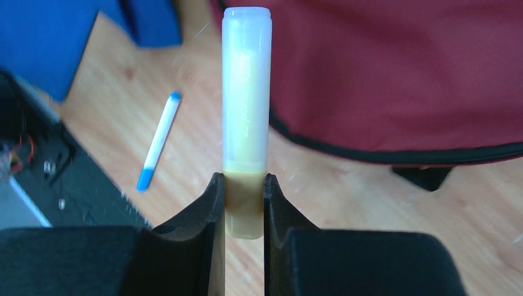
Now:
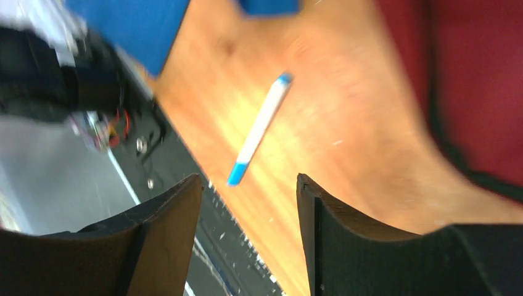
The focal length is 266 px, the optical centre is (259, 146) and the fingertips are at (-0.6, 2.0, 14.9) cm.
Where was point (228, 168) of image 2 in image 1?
[136, 175]
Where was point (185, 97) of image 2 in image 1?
[92, 117]
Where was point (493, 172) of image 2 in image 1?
[301, 133]
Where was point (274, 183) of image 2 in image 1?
[177, 182]
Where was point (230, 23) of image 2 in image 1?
[128, 52]
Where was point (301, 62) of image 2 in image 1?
[187, 82]
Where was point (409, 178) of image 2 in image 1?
[273, 161]
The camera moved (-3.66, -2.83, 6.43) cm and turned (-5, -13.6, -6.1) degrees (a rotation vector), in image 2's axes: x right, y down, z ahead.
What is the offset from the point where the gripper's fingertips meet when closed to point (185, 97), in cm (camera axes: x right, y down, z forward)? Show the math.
Match in image 1: (92, 117)
Lens distortion: small, but the parallax is too slight for a reliable depth
Estimated depth ≈ 30.4 cm
Right of the camera = (x − centre x) × depth ÷ focal length = (185 − 259) × 30.4 ÷ 266 = -8.5 cm
Down from the camera = (y − centre y) × depth ÷ focal length = (97 − 146) × 30.4 ÷ 266 = -5.6 cm
From the fingertips = (right, down, depth) − fingertips = (-8.5, -5.6, 30.4) − (-0.6, 2.0, 14.9) = (-7.9, -7.6, 15.5) cm
Between the fingers? no
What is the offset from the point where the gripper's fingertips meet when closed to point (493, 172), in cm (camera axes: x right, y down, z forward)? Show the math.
Match in image 1: (301, 133)
Lens distortion: small
With the camera's turn undone = (301, 133) rotated by (5, 13.6, 6.1) degrees = (373, 116)
Parallax in x = 373 − 493 = -120 px
Pixels from centre = 373 − 259 = 114 px
Depth = (focal length × move right − pixels from centre × move ahead) ÷ parallax = (266 × (-3.66) − 114 × 6.43) ÷ (-120) = (-973.56 − 733.02) ÷ (-120) = -1706.58 ÷ (-120) = 14.2 cm
Right of the camera ≈ 12.7 cm
Down from the camera ≈ 1.4 cm
From the fingertips = (right, down, depth) − fingertips = (12.7, 1.4, 14.2) − (-0.6, 2.0, 14.9) = (13.3, -0.6, -0.7) cm
Between the fingers? no
